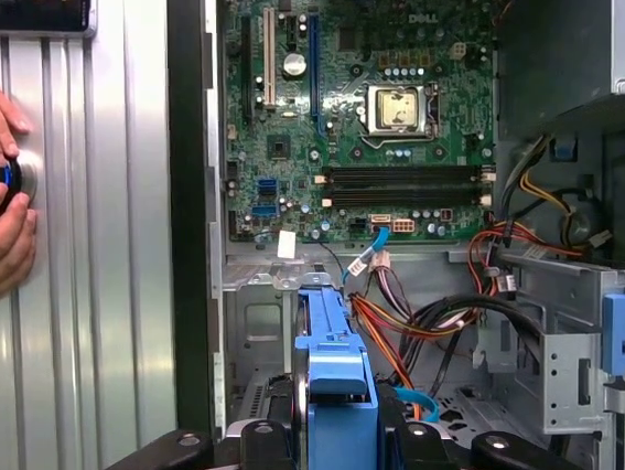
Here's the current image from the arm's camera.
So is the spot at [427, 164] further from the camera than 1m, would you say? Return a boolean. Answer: false
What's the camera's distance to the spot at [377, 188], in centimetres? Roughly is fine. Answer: 40
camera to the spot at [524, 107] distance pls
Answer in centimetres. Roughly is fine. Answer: 36
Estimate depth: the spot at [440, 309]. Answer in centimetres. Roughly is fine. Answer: 36
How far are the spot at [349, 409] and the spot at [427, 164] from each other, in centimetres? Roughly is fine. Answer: 31
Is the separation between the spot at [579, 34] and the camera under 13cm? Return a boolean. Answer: false
